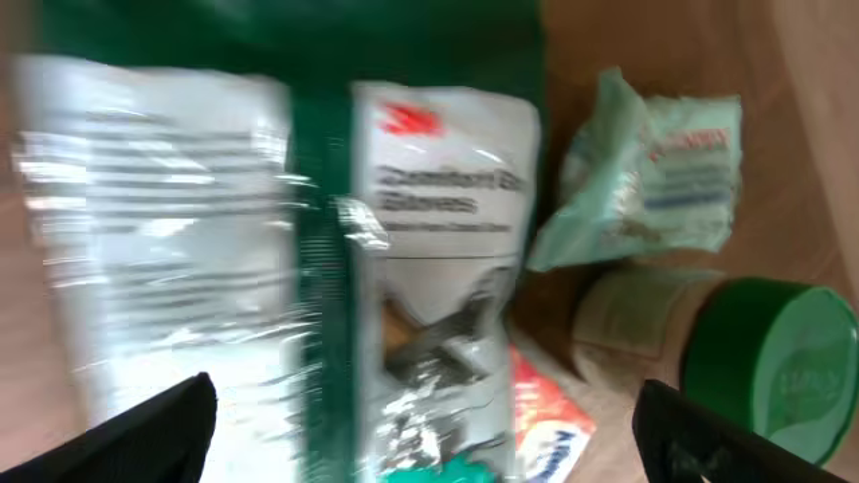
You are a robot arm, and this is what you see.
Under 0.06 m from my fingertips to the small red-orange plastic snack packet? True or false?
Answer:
false
